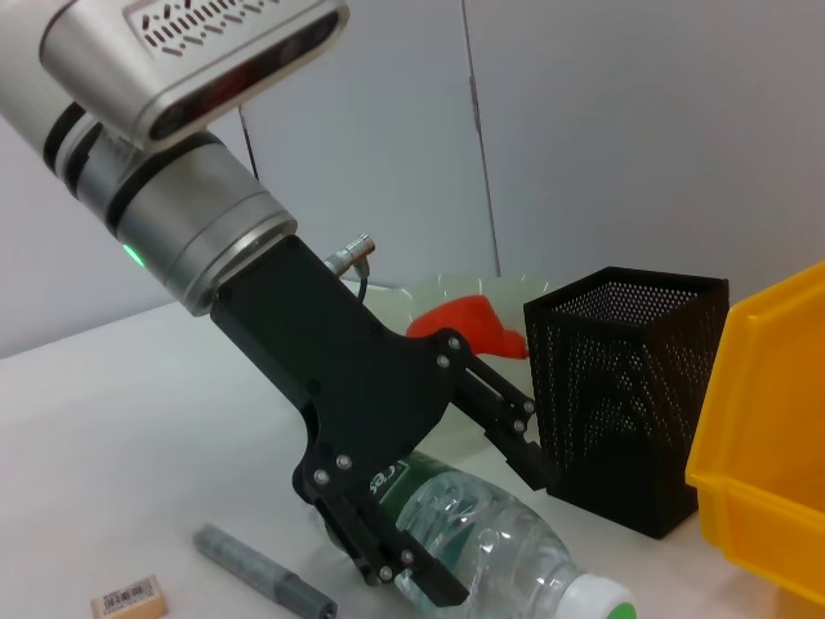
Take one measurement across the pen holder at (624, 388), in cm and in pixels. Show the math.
True span ≈ 13.1 cm
Edge pixels: (604, 516), (630, 269)
Span in pixels = √((630 − 604)² + (516 − 269)²) = 248 px
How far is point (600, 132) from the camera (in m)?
0.592
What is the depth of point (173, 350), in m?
0.768
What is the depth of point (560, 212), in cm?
64.5
